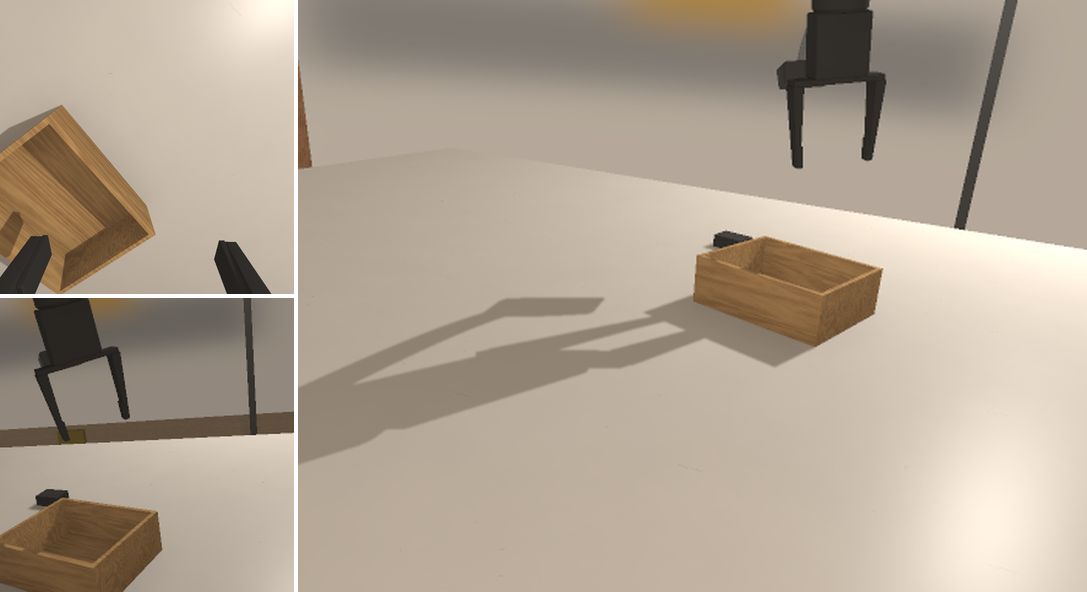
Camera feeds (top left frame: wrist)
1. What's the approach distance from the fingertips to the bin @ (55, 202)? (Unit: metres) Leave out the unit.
0.125
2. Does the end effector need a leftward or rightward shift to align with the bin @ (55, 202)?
left
